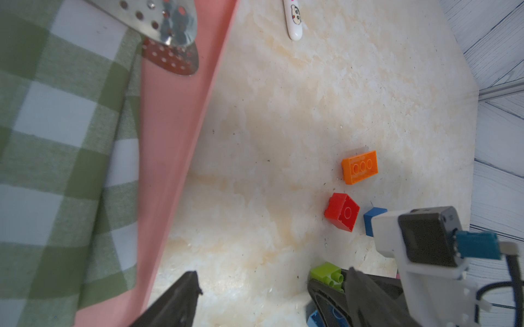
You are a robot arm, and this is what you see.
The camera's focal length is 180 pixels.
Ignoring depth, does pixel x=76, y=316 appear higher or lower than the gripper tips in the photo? lower
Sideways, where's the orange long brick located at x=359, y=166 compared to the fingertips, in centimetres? 11.9 cm to the right
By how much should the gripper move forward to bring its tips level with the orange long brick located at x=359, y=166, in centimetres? 15.5 cm
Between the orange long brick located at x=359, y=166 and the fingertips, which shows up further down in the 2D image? the fingertips
